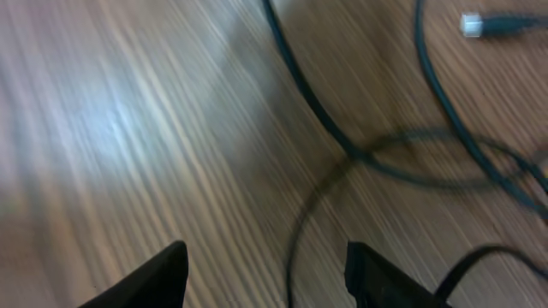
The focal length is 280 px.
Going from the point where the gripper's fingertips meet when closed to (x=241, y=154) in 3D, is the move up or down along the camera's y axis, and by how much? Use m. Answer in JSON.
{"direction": "up", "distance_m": 0.034}

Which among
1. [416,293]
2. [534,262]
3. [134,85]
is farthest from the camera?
[134,85]

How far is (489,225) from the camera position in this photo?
0.137m

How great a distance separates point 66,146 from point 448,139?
234 millimetres

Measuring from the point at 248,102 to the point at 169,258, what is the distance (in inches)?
4.15

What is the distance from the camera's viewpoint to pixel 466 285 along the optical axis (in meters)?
0.137

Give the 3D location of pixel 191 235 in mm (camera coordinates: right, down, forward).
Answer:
(-48, 49, 166)

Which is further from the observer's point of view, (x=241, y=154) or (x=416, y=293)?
(x=241, y=154)

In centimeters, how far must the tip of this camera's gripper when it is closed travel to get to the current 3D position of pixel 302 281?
7.0

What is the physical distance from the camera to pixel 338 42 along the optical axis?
0.156m

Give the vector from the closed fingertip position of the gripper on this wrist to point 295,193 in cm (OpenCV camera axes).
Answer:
(1.4, -1.2, 6.1)

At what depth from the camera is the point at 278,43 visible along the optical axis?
0.162m

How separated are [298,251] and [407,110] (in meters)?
0.096

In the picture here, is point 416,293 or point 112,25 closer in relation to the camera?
point 416,293

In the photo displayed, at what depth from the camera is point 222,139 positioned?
0.165m

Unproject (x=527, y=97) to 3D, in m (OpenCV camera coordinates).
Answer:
(0.128, -0.028, 0.137)

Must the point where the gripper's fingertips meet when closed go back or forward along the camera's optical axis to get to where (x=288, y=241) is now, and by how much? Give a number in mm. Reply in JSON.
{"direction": "forward", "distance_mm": 60}

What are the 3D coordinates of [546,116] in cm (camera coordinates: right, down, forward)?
(13.5, -1.8, 13.5)

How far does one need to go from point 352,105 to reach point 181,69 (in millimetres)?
106

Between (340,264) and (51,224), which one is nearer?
(340,264)

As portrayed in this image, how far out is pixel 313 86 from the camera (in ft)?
0.515

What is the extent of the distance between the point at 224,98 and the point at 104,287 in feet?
0.464

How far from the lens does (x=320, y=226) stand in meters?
0.152

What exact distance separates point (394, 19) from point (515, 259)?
0.137 m

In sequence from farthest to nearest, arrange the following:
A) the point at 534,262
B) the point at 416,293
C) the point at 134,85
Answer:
the point at 134,85, the point at 534,262, the point at 416,293

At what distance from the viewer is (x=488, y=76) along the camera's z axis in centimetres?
14.1

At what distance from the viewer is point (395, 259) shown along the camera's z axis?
144mm
